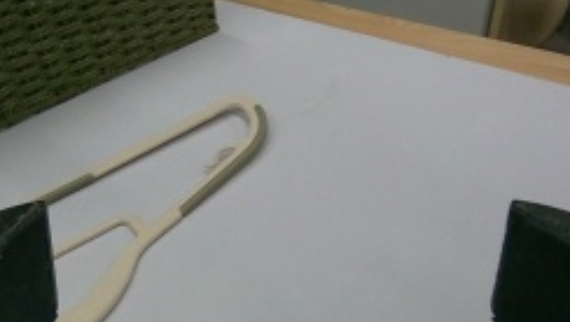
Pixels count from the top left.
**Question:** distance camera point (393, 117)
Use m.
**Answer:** Somewhere near 0.380 m.

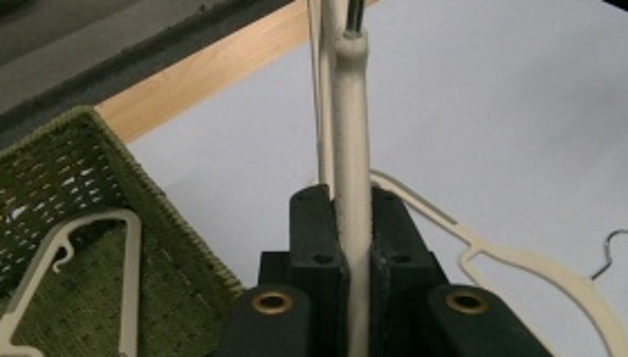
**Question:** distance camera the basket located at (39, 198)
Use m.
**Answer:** Somewhere near 0.355 m.

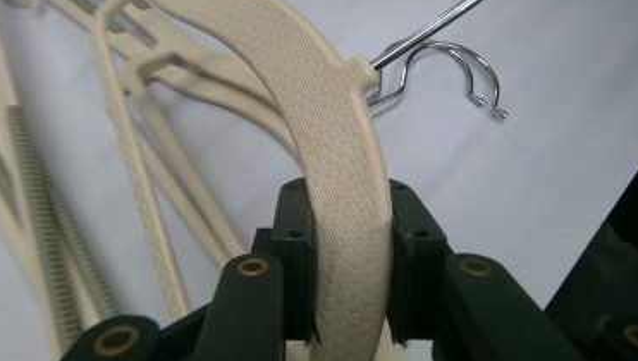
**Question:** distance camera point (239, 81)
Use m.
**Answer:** Somewhere near 0.169 m.

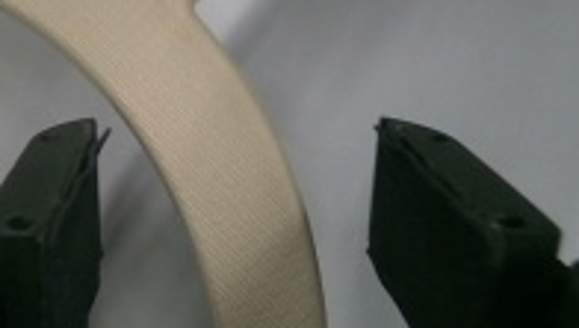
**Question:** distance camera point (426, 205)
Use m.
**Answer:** Somewhere near 0.085 m.

